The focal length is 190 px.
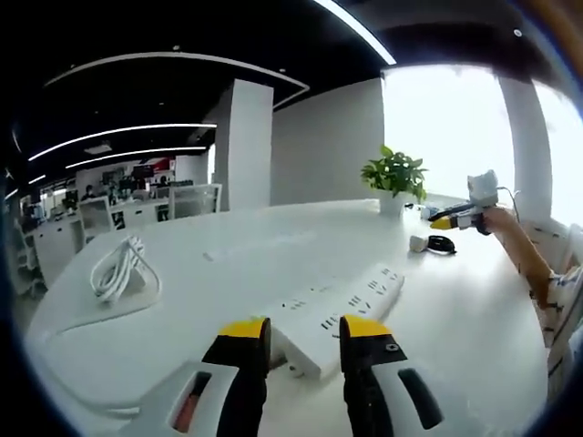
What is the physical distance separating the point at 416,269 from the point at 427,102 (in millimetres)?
2465

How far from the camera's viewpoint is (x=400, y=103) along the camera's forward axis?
186.1cm

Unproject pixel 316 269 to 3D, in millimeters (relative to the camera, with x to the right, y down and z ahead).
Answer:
(28, 70, 335)

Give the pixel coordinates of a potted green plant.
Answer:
[394,175]

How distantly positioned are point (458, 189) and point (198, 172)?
5.951m

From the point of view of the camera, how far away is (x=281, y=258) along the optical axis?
1.251 feet

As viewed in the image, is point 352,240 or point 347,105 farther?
point 347,105

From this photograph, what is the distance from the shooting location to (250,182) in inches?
108.44

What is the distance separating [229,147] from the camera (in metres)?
2.409

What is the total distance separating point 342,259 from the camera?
1.253 feet

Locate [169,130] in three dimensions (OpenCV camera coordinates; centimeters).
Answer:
(-360.9, -275.9, 389.2)

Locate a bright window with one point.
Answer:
[437, 127]

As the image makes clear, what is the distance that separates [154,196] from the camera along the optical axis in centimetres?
311.5

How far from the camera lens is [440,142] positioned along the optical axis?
1637 mm

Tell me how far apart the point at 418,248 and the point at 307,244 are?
0.904 ft

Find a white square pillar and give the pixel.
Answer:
(244, 132)

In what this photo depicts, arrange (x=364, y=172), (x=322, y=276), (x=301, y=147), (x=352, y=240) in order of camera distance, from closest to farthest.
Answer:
(x=322, y=276), (x=352, y=240), (x=364, y=172), (x=301, y=147)

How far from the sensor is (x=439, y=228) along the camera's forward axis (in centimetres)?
34.0

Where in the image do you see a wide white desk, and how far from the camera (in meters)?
[228,264], 0.342 meters

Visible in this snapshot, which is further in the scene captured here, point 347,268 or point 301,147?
point 301,147

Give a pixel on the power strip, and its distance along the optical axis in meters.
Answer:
(339, 304), 0.185 meters

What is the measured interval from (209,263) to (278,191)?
12.398 ft
